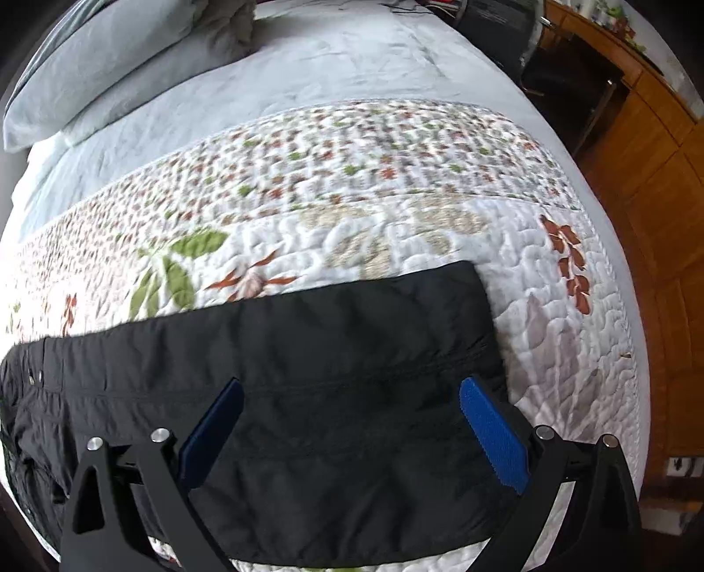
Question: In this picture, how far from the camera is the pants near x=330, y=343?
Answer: 16.2 cm.

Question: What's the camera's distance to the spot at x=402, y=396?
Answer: 15.1 cm.

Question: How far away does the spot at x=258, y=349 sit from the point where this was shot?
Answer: 16.3 cm.

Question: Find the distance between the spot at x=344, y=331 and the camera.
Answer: 16.4 cm.

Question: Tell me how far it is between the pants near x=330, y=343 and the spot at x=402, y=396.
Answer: 5.4 cm.

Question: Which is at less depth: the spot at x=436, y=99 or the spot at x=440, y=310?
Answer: The spot at x=440, y=310.

